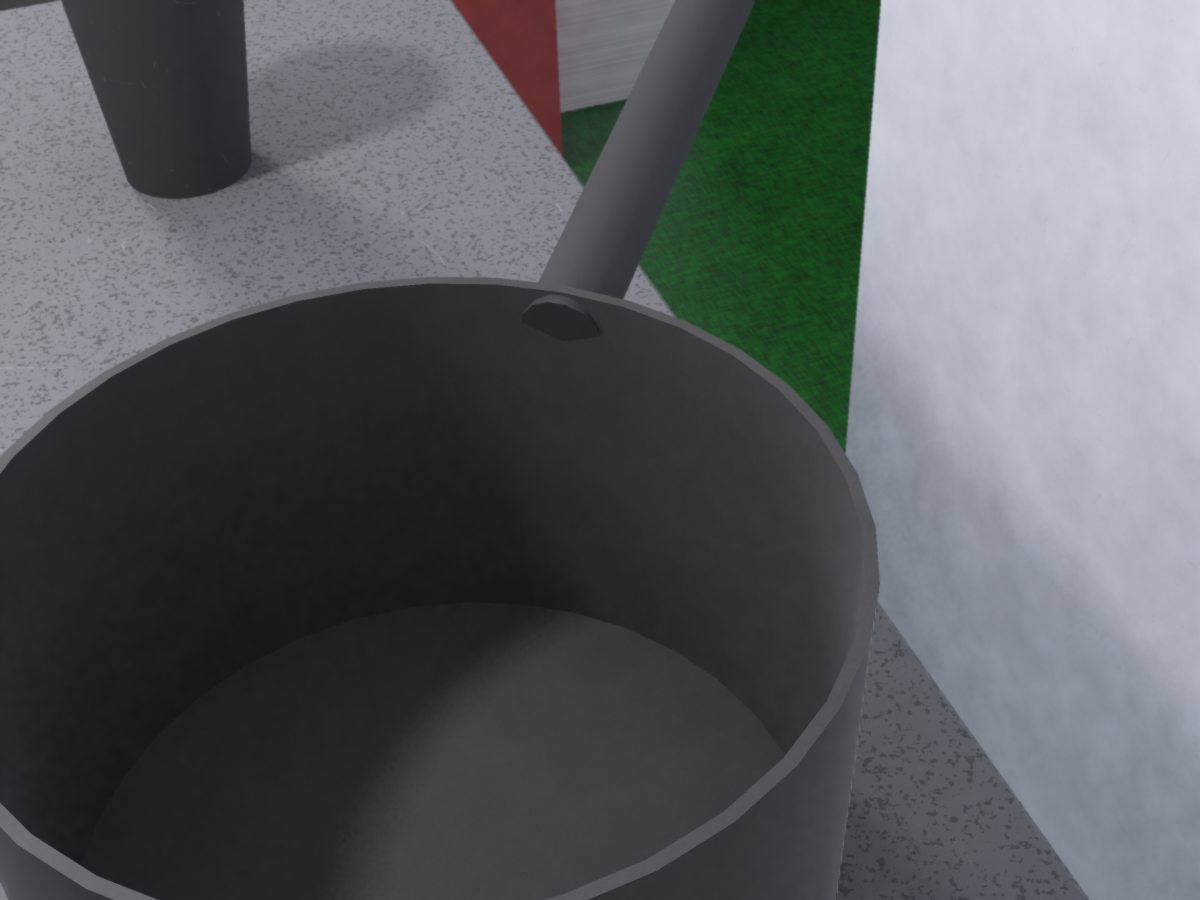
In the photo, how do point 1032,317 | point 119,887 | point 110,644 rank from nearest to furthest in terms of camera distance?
point 119,887
point 110,644
point 1032,317

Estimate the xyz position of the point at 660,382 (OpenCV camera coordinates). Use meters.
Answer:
(0.015, -0.017, 0.446)

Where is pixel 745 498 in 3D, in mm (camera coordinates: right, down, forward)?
(36, 12, 443)

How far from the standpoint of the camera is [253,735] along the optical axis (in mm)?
481

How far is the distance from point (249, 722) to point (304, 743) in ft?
0.059

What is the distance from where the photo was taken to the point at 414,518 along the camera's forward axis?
0.497m

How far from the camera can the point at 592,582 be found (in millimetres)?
503

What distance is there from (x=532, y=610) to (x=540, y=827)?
7.9 cm

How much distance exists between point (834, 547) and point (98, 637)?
0.187 meters

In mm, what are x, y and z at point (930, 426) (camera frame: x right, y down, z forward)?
(207, -15, 1108)

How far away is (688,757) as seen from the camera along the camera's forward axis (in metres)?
0.471

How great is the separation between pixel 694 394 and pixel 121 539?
14.9cm

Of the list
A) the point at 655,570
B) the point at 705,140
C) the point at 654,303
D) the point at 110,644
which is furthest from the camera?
the point at 705,140

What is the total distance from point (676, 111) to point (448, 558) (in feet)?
0.466

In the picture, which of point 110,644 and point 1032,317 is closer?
point 110,644

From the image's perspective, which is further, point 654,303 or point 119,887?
point 654,303

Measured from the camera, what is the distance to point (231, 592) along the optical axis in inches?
19.08

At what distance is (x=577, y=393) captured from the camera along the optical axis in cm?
46.3

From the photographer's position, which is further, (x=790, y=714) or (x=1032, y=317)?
(x=1032, y=317)

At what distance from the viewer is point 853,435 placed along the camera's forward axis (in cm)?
122.8

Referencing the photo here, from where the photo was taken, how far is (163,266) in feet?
2.189

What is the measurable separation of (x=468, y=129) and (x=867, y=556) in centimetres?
41.9

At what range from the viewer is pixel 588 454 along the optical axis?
0.474m
